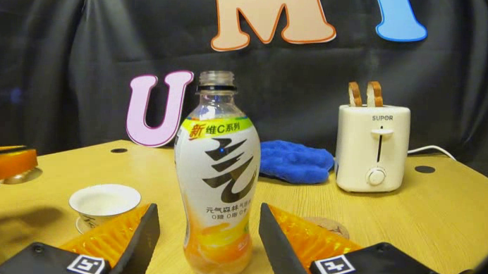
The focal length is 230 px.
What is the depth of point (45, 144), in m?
0.81
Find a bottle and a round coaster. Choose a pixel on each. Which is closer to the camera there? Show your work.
Bottle: pixel (218, 144), depth ≈ 13.6 cm
Round coaster: pixel (324, 222), depth ≈ 24.9 cm
Compare the depths: 13.6 < 24.9
Answer: bottle
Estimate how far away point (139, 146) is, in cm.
78.6
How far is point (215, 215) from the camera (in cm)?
14.2
